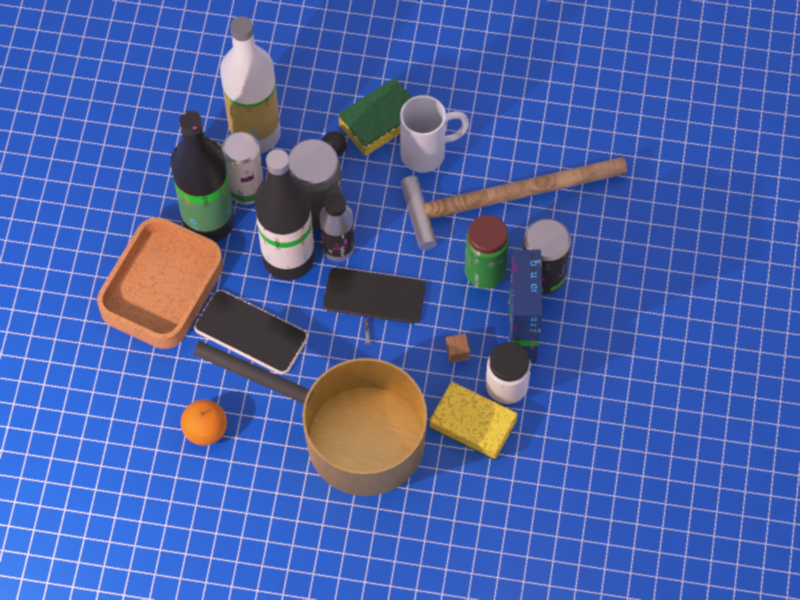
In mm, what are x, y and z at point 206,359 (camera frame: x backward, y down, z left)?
(-3096, 82, 266)

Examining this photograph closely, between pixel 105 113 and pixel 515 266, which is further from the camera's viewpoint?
pixel 105 113

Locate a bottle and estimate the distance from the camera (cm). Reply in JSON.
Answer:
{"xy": [250, 87], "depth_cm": 318.4}

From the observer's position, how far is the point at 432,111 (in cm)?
329.5

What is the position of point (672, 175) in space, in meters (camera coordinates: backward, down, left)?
(-3.339, -0.184, -0.403)

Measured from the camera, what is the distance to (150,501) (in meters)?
3.130

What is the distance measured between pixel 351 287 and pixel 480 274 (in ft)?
0.623

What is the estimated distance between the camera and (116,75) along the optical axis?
3.415 meters

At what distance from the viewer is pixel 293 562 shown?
10.146 ft

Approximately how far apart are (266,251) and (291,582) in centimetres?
47.4

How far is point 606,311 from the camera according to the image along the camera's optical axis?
10.654ft

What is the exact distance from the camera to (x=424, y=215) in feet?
10.778

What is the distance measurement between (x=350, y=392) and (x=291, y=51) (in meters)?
0.570

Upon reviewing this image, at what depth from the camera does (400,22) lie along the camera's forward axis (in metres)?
3.451

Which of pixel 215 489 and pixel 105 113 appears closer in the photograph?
pixel 215 489

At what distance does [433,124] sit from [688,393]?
548 mm

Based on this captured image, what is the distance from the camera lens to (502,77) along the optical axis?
3.410 metres
